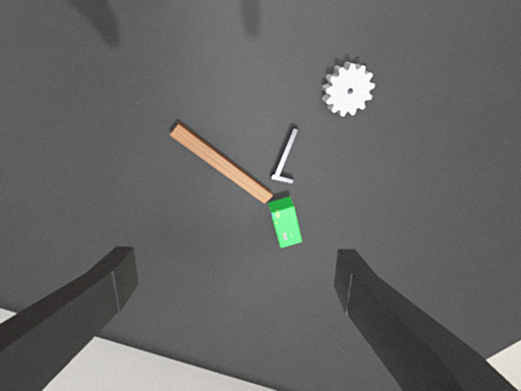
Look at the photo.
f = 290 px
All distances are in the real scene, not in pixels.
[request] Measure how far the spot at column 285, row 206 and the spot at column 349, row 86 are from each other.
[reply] 14.6 centimeters
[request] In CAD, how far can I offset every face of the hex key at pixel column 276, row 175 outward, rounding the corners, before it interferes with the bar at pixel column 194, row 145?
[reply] 1.4 centimeters
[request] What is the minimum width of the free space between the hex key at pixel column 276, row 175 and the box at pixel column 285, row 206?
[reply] 2.0 centimeters
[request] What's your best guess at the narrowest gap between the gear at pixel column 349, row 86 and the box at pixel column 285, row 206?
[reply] 11.2 centimeters
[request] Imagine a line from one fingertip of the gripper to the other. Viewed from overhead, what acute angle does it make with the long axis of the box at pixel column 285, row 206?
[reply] 75 degrees
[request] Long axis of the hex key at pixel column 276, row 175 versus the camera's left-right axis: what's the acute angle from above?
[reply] 71 degrees
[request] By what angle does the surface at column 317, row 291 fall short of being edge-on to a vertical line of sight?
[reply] 90 degrees
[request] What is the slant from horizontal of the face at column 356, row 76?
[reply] 0 degrees
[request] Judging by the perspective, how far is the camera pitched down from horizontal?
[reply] 57 degrees
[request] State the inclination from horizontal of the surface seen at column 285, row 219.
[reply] 0 degrees
